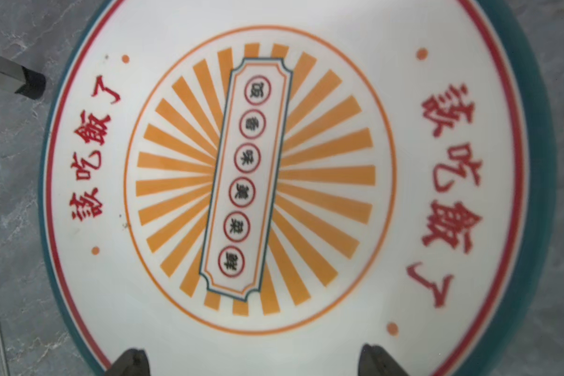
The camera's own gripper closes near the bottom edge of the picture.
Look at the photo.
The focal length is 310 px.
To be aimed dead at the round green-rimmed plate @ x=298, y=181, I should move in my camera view up.
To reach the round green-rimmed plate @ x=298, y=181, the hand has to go right.
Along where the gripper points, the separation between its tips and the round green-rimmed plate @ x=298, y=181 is 0.05 metres.
